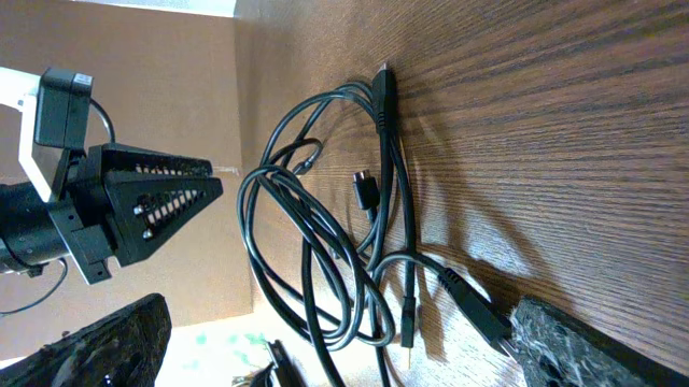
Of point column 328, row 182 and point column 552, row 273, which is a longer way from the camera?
Point column 328, row 182
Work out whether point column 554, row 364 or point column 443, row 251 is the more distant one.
Point column 443, row 251
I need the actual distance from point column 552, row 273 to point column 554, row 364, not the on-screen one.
56 millimeters
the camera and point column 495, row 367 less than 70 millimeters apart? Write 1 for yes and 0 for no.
0
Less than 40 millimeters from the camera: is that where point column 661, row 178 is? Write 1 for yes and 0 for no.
0
